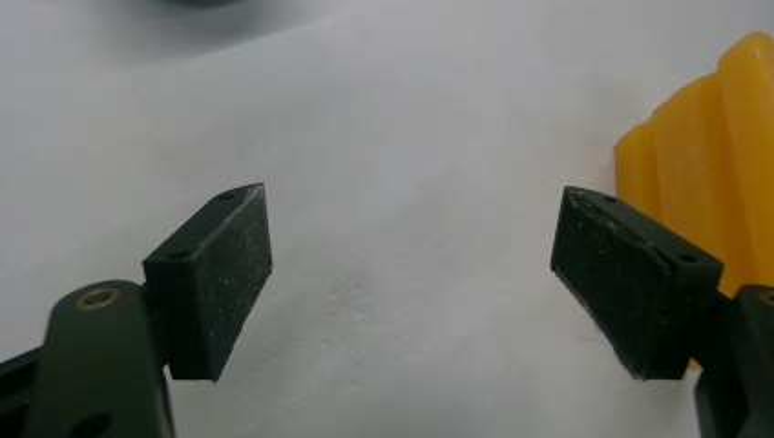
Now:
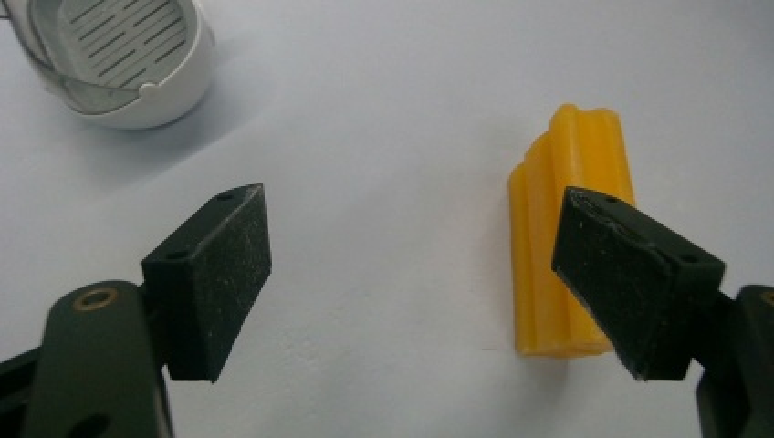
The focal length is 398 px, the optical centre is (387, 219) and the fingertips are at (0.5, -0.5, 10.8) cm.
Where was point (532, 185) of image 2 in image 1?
[668, 144]
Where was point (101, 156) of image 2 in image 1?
[125, 24]
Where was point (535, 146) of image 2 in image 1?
[681, 97]
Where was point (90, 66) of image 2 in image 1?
out of view
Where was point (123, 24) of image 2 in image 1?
out of view
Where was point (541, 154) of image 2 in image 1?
[694, 102]
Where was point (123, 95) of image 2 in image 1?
out of view
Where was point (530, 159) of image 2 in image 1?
[664, 115]
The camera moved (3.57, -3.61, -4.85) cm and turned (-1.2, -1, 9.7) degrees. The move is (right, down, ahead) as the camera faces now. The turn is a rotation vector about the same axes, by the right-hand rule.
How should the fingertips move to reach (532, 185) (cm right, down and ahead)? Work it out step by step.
In image 1: (668, 144)
Lens distortion: small
Corrected for the turn = (668, 144) rotated by (1.2, 1, -9.7) degrees = (662, 87)
Parallax in x = 662 - 532 = 130 px
Pixels from centre = 662 - 387 = 275 px
Depth = (focal length × move right - pixels from centre × move ahead) / parallax = (398 × 3.57 - 275 × (-4.85)) / 130 = (1420.86 - (-1333.75)) / 130 = 2754.61 / 130 = 21.2 cm
Right of the camera = (x - centre x) × depth / focal length = (532 - 387) × 21.2 / 398 = 7.7 cm
Down from the camera = (y - centre y) × depth / focal length = (185 - 219) × 21.2 / 398 = -1.8 cm
From the fingertips = (right, down, depth) - fingertips = (7.7, -1.8, 21.2) - (0.5, -0.5, 10.8) = (7.2, -1.3, 10.4) cm
If I closed now, would that point be between the fingertips? no
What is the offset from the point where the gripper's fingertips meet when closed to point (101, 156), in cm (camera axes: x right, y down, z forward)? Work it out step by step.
In image 1: (125, 24)
Lens distortion: small
Corrected for the turn = (125, 24) rotated by (1.2, 1, -9.7) degrees = (103, 62)
Parallax in y = 62 - 156 = -94 px
Pixels from centre = 62 - 219 = -157 px
Depth = (focal length × move down - pixels from centre × move ahead) / parallax = (398 × (-3.61) - (-157) × (-4.85)) / (-94) = (-1436.78 - 761.45) / (-94) = -2198.23 / (-94) = 23.4 cm
Right of the camera ≈ -17.0 cm
Down from the camera ≈ -3.8 cm
From the fingertips = (right, down, depth) - fingertips = (-17.0, -3.8, 23.4) - (0.5, -0.5, 10.8) = (-17.5, -3.3, 12.6) cm
If I closed now, would that point be between the fingertips? no
